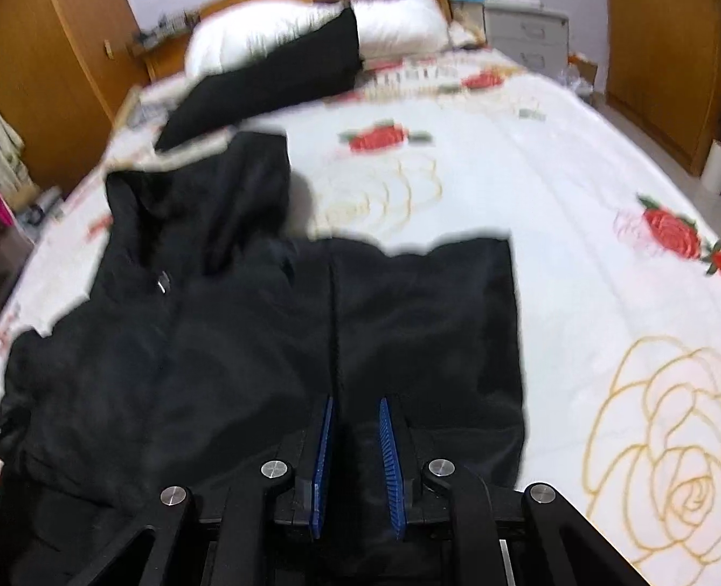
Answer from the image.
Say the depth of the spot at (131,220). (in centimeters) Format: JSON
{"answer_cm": 30.8}
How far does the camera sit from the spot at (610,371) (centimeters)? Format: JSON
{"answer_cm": 17.1}
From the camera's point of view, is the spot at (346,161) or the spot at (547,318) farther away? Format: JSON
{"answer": "spot at (346,161)"}
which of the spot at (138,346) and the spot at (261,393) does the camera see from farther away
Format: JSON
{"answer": "spot at (138,346)"}
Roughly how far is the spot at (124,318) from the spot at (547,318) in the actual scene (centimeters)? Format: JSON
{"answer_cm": 34.6}
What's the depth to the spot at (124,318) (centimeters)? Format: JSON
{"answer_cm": 24.0}
